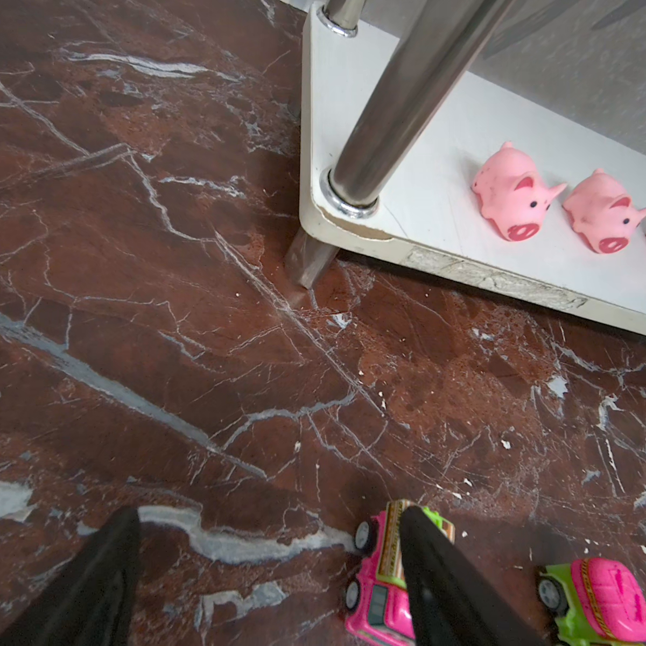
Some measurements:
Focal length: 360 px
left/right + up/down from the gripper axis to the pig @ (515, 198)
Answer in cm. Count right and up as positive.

[13, 6]

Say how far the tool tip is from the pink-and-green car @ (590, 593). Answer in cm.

18

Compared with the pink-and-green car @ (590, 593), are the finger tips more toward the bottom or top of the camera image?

top

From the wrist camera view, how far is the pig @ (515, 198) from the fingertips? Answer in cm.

19

